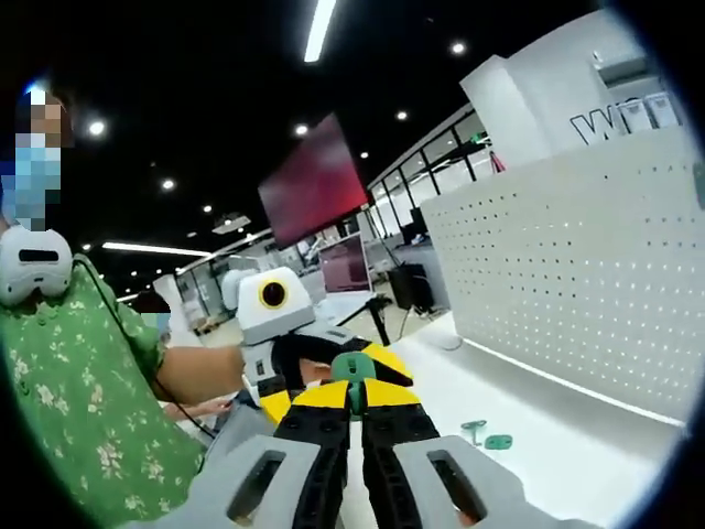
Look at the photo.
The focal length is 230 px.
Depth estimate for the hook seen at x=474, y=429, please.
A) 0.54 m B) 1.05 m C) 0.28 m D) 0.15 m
C
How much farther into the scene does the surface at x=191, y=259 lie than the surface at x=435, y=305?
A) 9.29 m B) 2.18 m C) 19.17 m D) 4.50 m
B
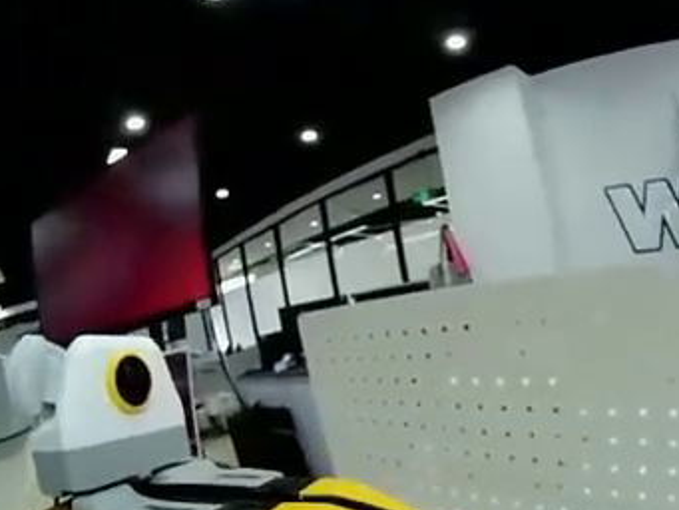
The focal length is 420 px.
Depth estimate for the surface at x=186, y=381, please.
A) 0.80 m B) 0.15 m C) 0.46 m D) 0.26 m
A
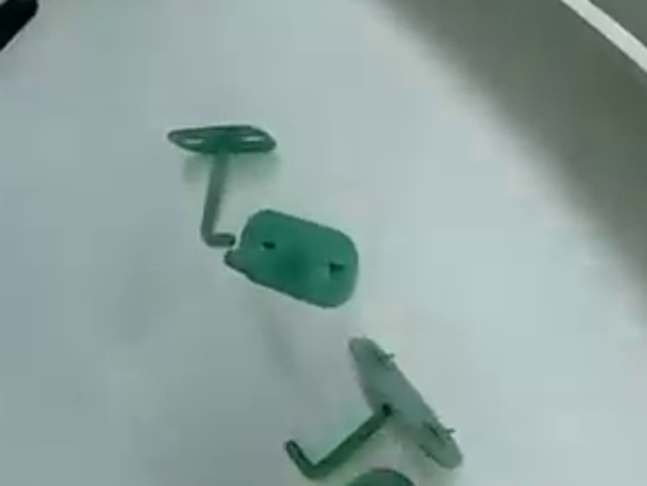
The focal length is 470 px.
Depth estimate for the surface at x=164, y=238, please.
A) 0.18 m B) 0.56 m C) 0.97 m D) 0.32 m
A
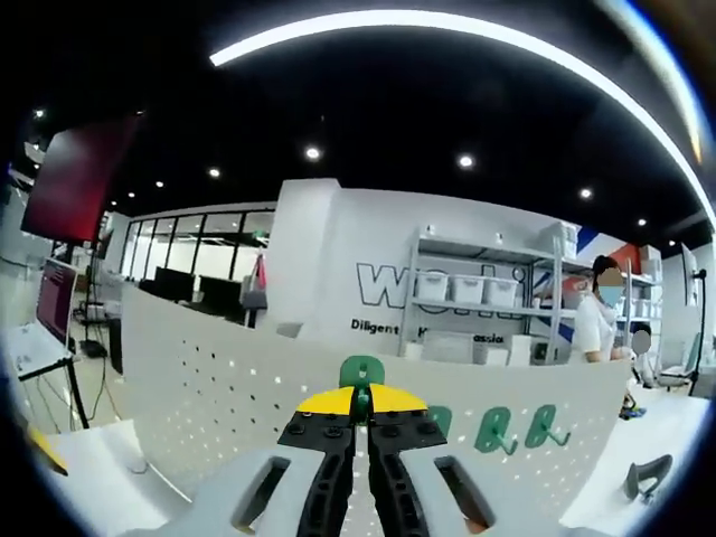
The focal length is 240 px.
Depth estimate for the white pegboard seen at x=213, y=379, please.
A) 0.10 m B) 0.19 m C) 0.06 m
B
